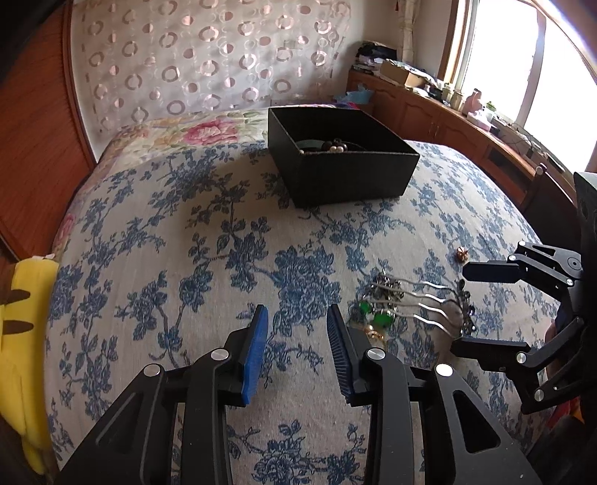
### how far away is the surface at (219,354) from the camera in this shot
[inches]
3.1 in

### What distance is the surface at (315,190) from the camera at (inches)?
7.6 in

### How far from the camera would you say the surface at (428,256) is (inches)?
7.3 in

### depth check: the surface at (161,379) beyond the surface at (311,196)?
no

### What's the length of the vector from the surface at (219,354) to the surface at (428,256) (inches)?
7.3 in

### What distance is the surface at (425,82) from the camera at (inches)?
46.7 in

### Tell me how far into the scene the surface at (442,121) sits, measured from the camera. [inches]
42.0 in

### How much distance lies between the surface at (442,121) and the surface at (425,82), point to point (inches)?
19.3 in

